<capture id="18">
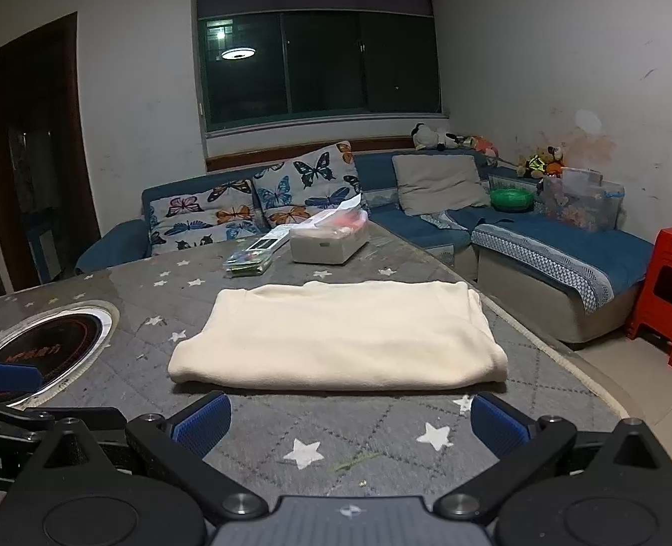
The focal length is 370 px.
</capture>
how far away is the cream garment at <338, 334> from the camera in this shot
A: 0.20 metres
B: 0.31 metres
B
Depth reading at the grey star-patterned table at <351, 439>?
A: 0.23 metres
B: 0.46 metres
A
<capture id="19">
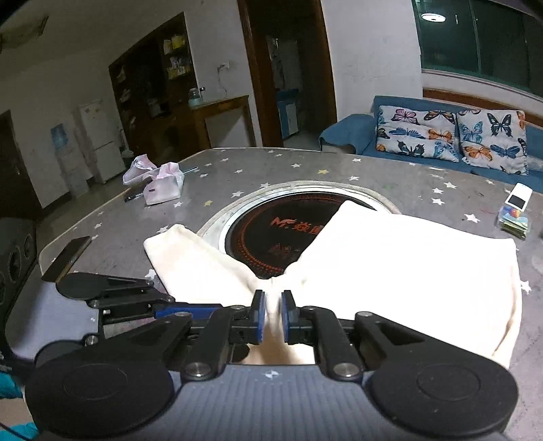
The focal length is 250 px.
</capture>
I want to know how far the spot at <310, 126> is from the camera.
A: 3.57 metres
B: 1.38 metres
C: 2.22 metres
A
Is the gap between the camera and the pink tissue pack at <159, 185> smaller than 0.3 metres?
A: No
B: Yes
A
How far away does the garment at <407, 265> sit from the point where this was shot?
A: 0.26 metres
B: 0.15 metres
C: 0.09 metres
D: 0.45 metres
A
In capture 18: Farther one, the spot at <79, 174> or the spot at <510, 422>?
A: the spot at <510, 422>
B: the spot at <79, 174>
B
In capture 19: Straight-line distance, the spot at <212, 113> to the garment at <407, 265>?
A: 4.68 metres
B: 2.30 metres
B
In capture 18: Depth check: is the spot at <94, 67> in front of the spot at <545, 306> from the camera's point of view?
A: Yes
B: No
B
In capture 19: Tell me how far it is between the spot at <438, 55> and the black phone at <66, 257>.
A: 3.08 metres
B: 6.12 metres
A
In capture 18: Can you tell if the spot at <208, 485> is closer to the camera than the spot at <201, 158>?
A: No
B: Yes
B
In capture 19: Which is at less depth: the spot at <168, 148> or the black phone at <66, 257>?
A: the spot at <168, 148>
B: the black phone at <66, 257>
B
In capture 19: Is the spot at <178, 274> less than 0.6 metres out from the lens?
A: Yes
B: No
A
